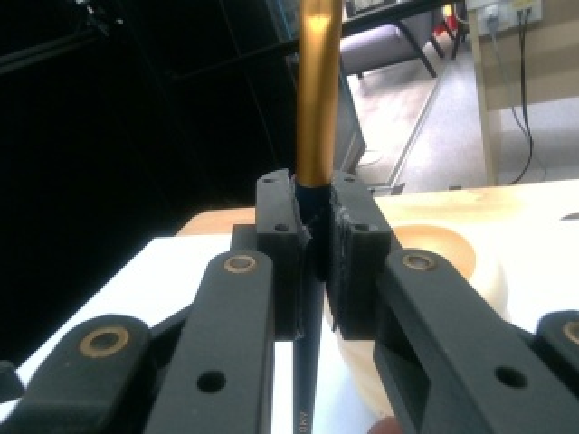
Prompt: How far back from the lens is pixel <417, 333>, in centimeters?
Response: Pixel <417, 333> sits about 6.3 centimeters away.

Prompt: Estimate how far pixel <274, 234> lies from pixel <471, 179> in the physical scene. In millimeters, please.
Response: They're about 1842 millimeters apart.

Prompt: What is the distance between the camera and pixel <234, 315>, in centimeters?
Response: It's roughly 6.1 centimeters from the lens.

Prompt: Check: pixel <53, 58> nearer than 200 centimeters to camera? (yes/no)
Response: yes

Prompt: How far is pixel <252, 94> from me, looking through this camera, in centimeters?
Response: 137.7 centimeters, roughly.

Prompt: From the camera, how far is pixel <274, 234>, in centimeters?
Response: Maybe 8.1 centimeters.

